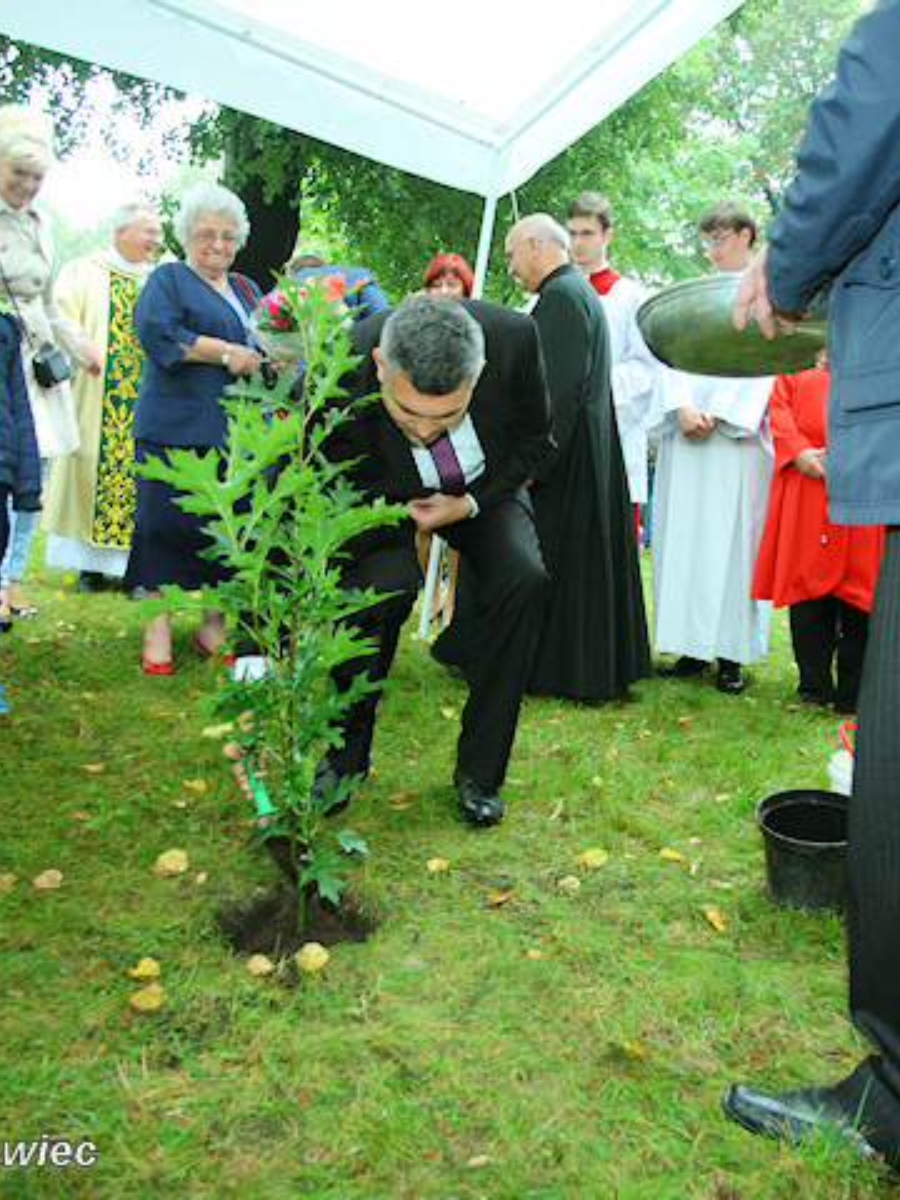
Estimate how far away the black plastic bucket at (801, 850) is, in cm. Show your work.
Edges: (801, 788), (801, 910)
Actual size ≈ 33.3 cm
Apparent size = 910 - 788 = 122 px
Focal length ≈ 950 px
Depth = focal length · actual size / apparent size = 950 · 33.3 / 122 = 259.3 cm
